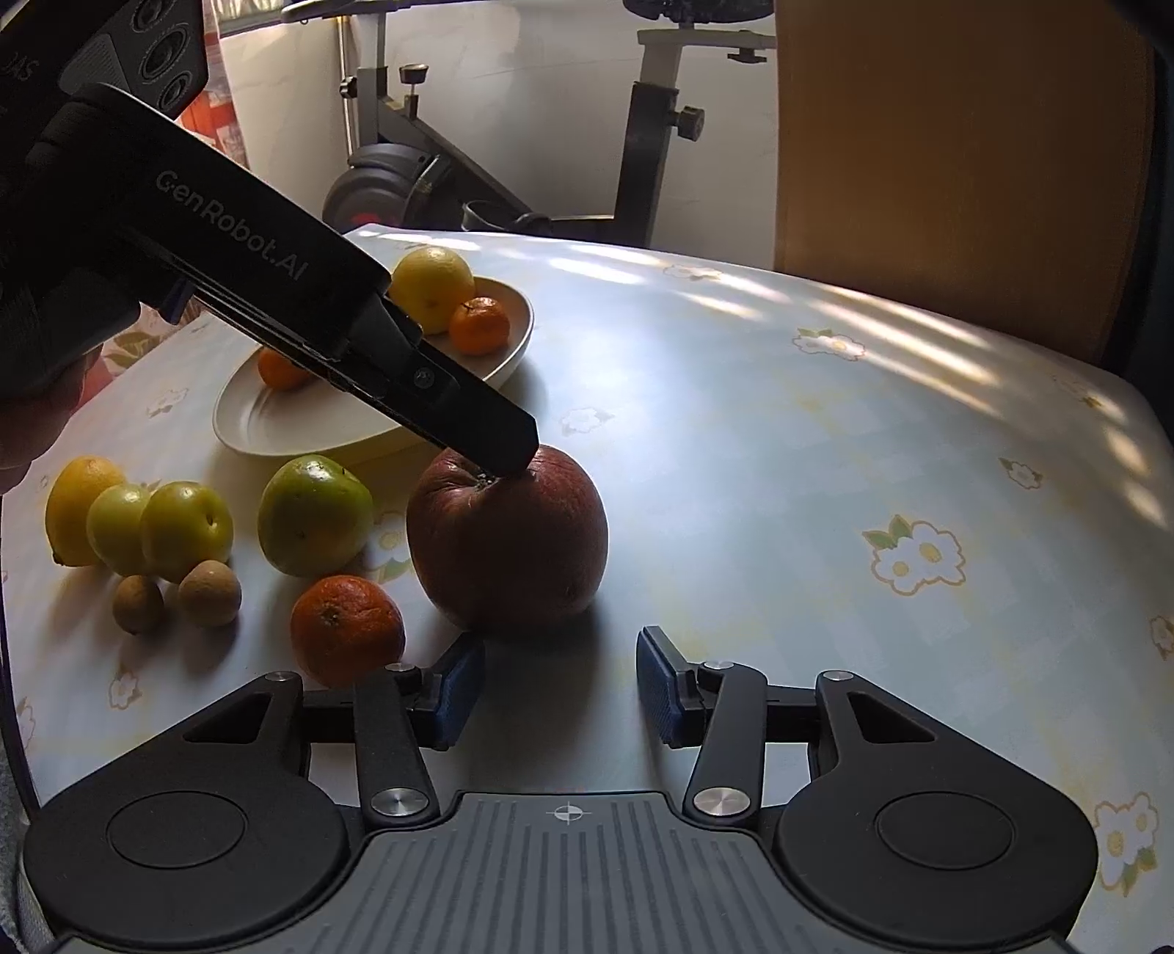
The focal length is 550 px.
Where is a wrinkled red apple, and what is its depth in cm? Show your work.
Location: (511, 551)
Opposite edges: (409, 544), (607, 534)
Size in pixels = √((607 - 409)² + (544 - 534)²) = 198 px
Actual size ≈ 5.6 cm
Depth = focal length · actual size / size in pixels = 550 · 5.6 / 198 = 15.6 cm
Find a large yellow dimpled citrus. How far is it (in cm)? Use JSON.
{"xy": [430, 279], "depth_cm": 30.4}
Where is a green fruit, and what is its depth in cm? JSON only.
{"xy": [315, 518], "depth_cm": 18.8}
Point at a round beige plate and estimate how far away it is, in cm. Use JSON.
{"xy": [315, 419], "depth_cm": 28.8}
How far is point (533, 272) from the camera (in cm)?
41.1
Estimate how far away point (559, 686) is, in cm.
16.7
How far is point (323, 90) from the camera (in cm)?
99.2
